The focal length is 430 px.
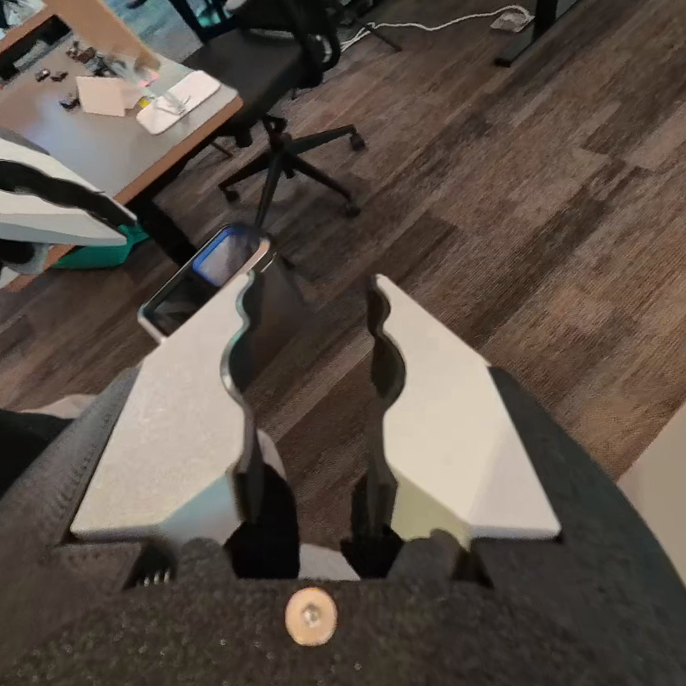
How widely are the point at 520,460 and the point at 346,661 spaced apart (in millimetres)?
44

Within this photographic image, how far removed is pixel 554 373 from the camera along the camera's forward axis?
1.219 m

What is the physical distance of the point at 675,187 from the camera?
4.493 ft

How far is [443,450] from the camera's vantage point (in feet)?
0.252

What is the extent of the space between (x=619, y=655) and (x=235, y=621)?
1.76 inches

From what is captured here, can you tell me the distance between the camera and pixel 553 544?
6.4 cm

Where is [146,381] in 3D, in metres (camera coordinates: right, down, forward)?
(-0.041, 0.008, 0.087)

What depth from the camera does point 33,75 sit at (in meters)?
1.518

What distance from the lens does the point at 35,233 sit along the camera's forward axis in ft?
0.726

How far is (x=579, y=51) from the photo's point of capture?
5.772 ft

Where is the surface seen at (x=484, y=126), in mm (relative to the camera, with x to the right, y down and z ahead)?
(568, -880, 1712)

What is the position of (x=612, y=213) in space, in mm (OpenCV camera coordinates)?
(853, -420, 1389)

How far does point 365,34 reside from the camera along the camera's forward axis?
7.440 ft

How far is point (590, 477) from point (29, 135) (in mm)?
1742

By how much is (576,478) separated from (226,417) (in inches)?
2.41

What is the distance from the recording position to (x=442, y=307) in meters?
1.401
